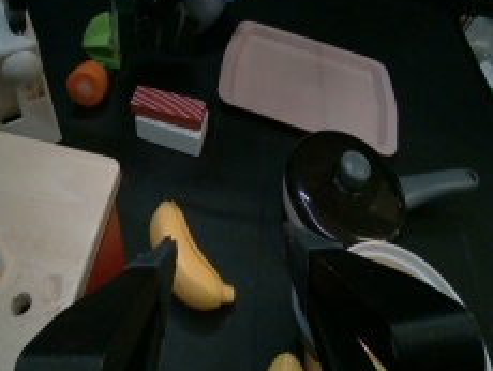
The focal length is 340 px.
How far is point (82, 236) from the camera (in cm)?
19.0
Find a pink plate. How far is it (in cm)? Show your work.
Location: (311, 84)
Opposite edges: (224, 58), (396, 112)
Size in the image = √((396 - 224)² + (112 - 58)²) = 180 px
Actual size ≈ 24.2 cm
Depth = focal length · actual size / size in the image = 340 · 24.2 / 180 = 45.7 cm
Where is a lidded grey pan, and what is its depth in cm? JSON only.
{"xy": [356, 189], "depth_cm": 30.7}
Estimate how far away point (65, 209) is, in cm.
19.8
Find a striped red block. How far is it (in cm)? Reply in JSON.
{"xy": [170, 116], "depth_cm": 36.7}
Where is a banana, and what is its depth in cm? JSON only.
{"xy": [193, 256], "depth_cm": 28.2}
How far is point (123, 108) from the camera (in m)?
0.410
